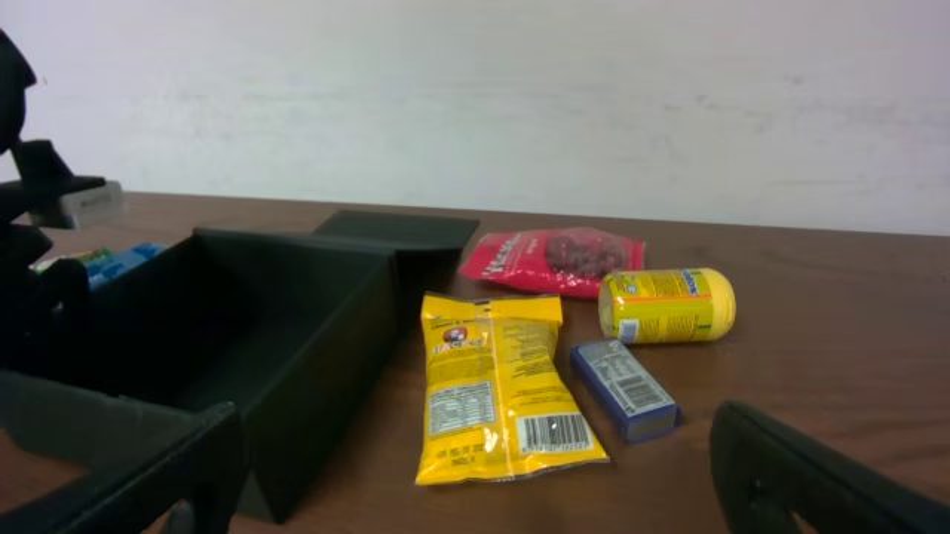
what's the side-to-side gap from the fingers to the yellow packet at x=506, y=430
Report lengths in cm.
Something like 2.0 cm to the right.
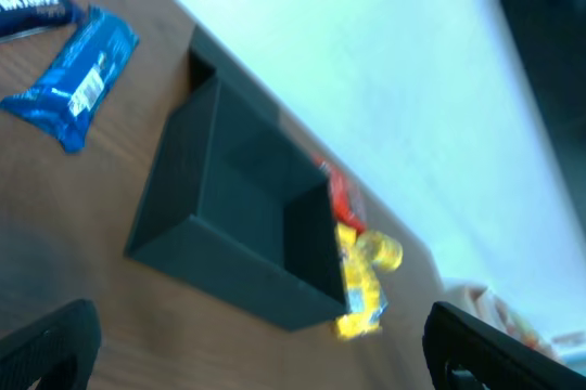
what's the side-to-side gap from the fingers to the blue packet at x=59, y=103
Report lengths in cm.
Something like 13.6 cm to the left.
